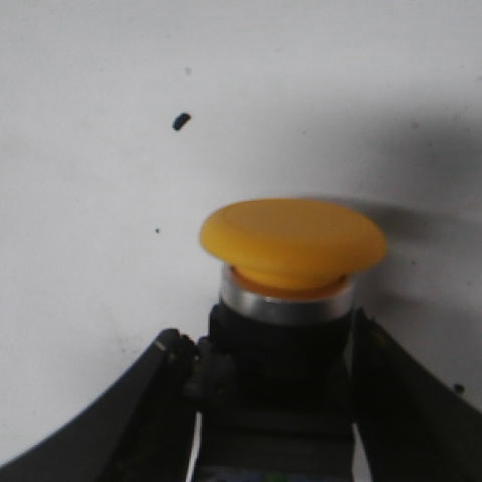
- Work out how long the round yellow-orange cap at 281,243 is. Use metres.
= 0.038
